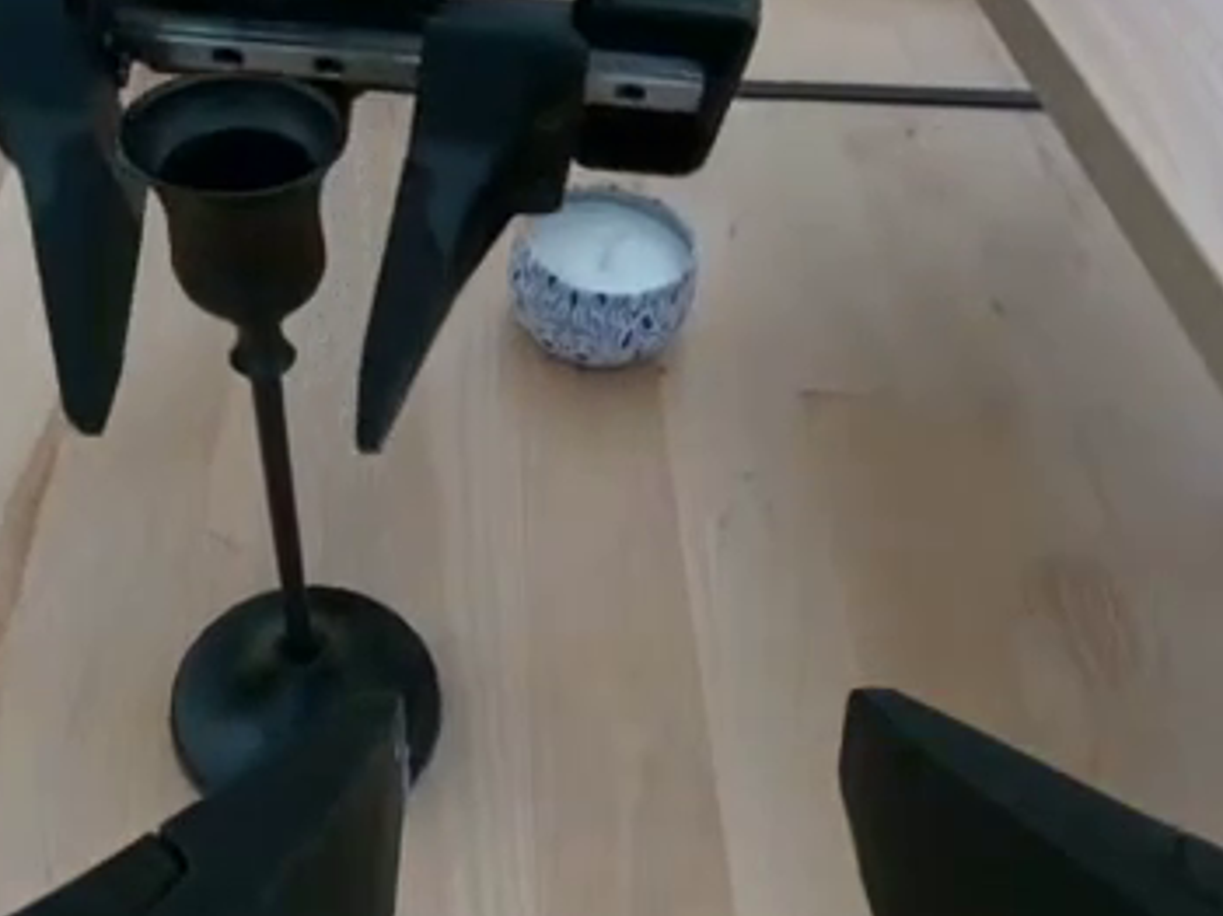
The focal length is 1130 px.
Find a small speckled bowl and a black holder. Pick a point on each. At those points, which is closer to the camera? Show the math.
Small speckled bowl: at (602, 270), depth ≈ 35.7 cm
Black holder: at (232, 138), depth ≈ 16.7 cm
Depths: 16.7 < 35.7
Answer: black holder
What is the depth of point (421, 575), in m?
0.322
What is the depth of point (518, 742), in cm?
29.2
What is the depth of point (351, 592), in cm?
30.6
